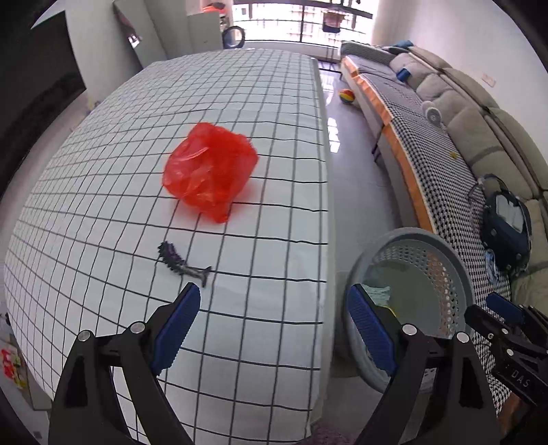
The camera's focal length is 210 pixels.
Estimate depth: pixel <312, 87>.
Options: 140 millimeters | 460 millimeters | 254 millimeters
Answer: 460 millimeters
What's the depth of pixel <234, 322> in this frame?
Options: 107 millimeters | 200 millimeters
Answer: 200 millimeters
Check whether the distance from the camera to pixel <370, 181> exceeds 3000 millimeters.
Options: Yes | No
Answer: No
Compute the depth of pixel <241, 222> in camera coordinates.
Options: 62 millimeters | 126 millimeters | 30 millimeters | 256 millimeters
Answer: 256 millimeters
